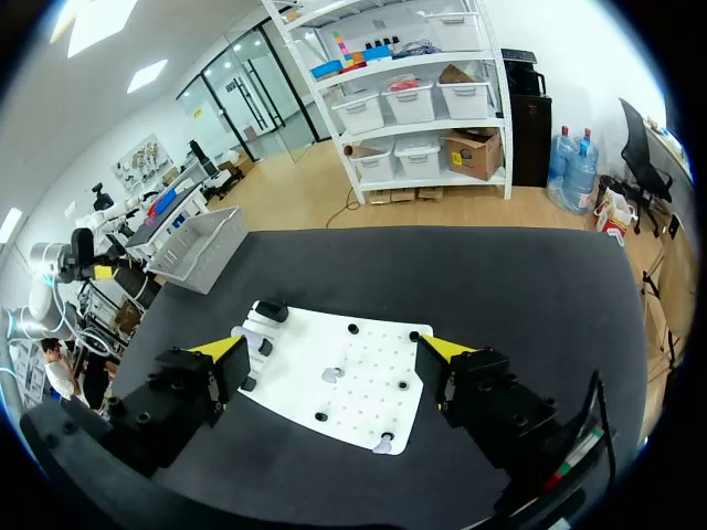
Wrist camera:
Q: closer one? point (x=379, y=70) / point (x=169, y=287)
A: point (x=169, y=287)
Q: Work out which of point (x=326, y=457) and point (x=512, y=399) is closer to the camera.
A: point (x=512, y=399)
Q: I want to know how far point (x=386, y=107) is from the camera.
A: ~1287 mm
Q: Let me know the depth of point (x=257, y=350).
A: ~296 mm
Q: If I drew a straight line from point (x=379, y=70) to point (x=169, y=287), how long would it be?
A: ~1417 mm
Q: What's the depth of point (x=331, y=395) in this frame?
A: ~242 mm
Q: Kindly provide the distance between point (x=512, y=399) and point (x=326, y=457).
A: ~246 mm
Q: Give an estimate of the distance between point (x=386, y=107) and point (x=331, y=395).
A: ~1585 mm
